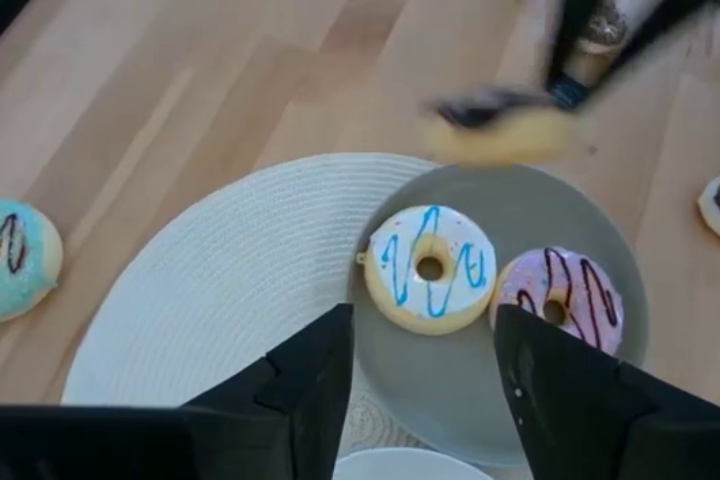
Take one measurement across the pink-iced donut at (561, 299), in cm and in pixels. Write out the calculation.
Real size ≈ 8.2 cm
Edge pixels: (499, 279), (623, 310)
Size in pixels = √((623 − 499)² + (310 − 279)²) = 128 px
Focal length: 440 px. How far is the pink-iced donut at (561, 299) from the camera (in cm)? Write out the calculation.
Depth = focal length × real size / size in pixels = 440 × 8.2 / 128 = 28.2 cm
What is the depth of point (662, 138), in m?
0.348
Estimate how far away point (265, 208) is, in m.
0.315
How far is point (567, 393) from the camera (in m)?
0.073
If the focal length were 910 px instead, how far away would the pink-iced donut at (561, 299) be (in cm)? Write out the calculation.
Depth = focal length × real size / size in pixels = 910 × 8.2 / 128 = 58.3 cm
